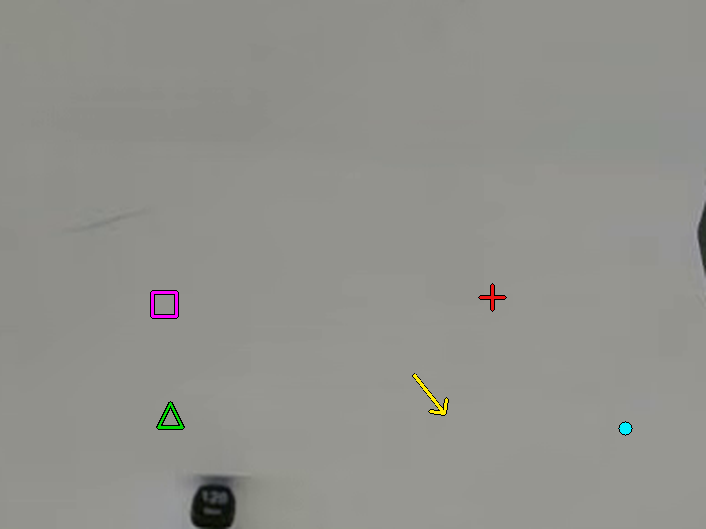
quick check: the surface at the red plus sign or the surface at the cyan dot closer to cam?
the surface at the red plus sign
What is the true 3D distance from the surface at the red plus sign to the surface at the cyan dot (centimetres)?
approx. 7.6 cm
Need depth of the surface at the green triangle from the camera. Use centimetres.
approx. 34.8 cm
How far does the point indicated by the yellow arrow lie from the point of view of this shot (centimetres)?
approx. 34.8 cm
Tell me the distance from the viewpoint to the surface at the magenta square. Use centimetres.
approx. 30.9 cm
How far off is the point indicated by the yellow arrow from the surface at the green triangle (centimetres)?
approx. 8.1 cm
